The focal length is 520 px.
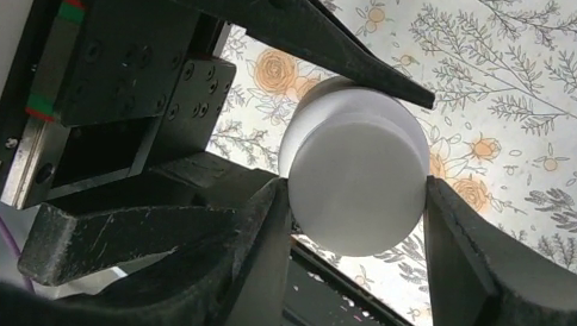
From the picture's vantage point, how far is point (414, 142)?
0.461 feet

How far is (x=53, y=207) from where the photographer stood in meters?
0.135

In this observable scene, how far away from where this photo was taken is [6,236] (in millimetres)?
597

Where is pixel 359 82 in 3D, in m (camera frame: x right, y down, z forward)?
(0.025, -0.028, 0.175)

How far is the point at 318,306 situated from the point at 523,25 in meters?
0.283

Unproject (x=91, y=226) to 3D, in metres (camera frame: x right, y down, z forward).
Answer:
(-0.049, 0.016, 0.139)

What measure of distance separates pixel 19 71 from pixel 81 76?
0.014m

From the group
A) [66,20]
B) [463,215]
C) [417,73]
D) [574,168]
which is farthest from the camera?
[417,73]

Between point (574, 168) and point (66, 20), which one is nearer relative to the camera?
point (66, 20)

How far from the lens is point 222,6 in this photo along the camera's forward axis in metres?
0.137

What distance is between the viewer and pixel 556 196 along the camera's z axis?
35.4 centimetres

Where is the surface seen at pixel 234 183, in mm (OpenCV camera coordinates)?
(-19, 7, 194)

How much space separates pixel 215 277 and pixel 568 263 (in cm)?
35.4

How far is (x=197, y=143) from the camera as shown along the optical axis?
0.215m

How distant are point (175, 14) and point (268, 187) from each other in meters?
0.060

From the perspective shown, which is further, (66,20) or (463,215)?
(66,20)

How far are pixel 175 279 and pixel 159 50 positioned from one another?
92 mm

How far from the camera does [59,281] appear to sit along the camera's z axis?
0.139m

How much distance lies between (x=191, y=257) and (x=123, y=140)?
93mm

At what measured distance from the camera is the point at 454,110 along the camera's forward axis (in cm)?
37.7

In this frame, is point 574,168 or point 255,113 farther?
point 255,113

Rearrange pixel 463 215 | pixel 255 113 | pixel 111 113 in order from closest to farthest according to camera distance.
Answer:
1. pixel 463 215
2. pixel 111 113
3. pixel 255 113

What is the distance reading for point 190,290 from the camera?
7.1 centimetres
